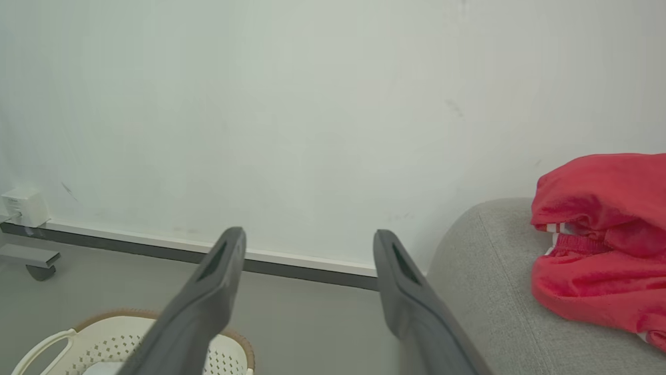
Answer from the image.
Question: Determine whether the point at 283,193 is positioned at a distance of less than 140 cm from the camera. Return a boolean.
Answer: true

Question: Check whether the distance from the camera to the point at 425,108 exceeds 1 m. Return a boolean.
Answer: false

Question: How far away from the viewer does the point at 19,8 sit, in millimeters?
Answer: I'd estimate 619 mm.

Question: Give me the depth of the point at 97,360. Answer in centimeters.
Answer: Approximately 47.2 cm.

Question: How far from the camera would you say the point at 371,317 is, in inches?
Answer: Approximately 27.4 in.

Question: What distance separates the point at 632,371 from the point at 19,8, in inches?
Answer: Just about 41.6 in.

